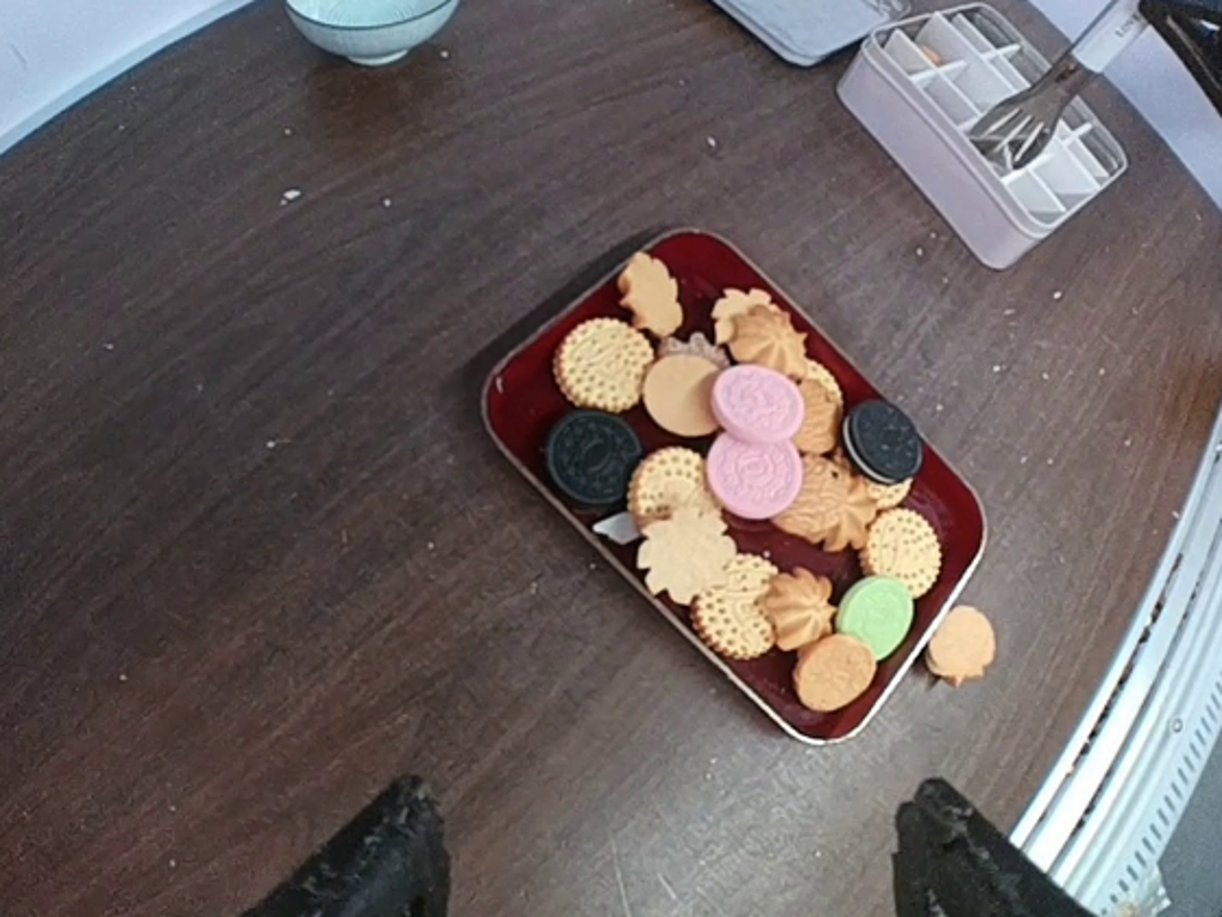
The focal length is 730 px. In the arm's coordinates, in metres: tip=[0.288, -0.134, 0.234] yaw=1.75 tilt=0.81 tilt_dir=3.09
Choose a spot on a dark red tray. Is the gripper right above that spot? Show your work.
Dark red tray: at (526, 399)
Going straight down, the gripper lands at: (546, 741)
Error right in the image ≈ -0.017 m
Error up in the image ≈ 0.157 m
Image right, in the arm's axes = (cos(yaw), sin(yaw)) = (cos(1.75), sin(1.75)) = (-0.178, 0.984)
Image up, in the arm's axes = (-sin(yaw), cos(yaw)) = (-0.984, -0.178)
Move = error right × image right + error up × image up = -0.017 × (-0.178, 0.984) + 0.157 × (-0.984, -0.178) = (-0.151, -0.045) m
Goal = tip + move = (0.288, -0.134) + (-0.151, -0.045) = (0.137, -0.179) m
Length of the move = √((-0.151)² + (-0.045)²) = 0.158 m
Lined up (within 0.02 m)? 0.158 ≥ 0.02, so no
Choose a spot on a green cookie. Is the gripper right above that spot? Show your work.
Green cookie: at (874, 610)
Going straight down, the gripper lands at: (546, 741)
Error right in the image ≈ 0.153 m
Error up in the image ≈ 0.061 m
Image right, in the arm's axes = (cos(yaw), sin(yaw)) = (cos(1.75), sin(1.75)) = (-0.178, 0.984)
Image up, in the arm's axes = (-sin(yaw), cos(yaw)) = (-0.984, -0.178)
Move = error right × image right + error up × image up = 0.153 × (-0.178, 0.984) + 0.061 × (-0.984, -0.178) = (-0.087, 0.140) m
Goal = tip + move = (0.288, -0.134) + (-0.087, 0.140) = (0.201, 0.006) m
Length of the move = √((-0.087)² + 0.140²) = 0.165 m
Lined up (within 0.02 m)? 0.165 ≥ 0.02, so no
